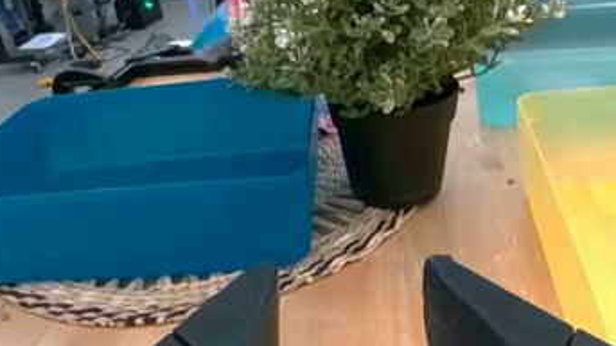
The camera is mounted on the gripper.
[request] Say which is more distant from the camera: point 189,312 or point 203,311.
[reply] Point 189,312
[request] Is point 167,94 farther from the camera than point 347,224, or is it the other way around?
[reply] Point 167,94
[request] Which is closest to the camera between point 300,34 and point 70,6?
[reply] Point 300,34
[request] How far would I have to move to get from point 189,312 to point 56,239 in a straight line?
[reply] ~9.4 cm
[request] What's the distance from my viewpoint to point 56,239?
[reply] ~35.0 cm
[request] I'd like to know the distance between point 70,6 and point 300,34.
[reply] ~415.6 cm
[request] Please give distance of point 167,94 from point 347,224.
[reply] ~20.4 cm
